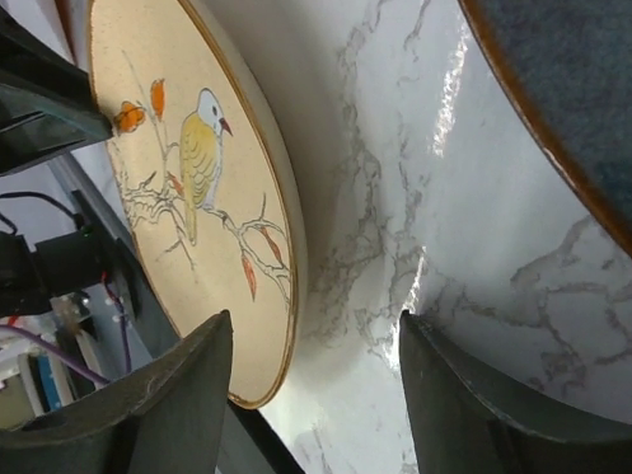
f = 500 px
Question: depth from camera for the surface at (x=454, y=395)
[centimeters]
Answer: 8.9 centimeters

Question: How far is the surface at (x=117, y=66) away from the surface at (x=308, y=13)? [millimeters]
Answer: 142 millimeters

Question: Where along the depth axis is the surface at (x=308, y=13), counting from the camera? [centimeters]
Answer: 14.7 centimeters

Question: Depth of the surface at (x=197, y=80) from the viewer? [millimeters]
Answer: 202 millimeters

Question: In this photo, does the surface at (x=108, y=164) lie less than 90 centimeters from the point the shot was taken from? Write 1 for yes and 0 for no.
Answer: 1

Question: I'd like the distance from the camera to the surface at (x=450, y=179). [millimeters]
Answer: 121 millimeters

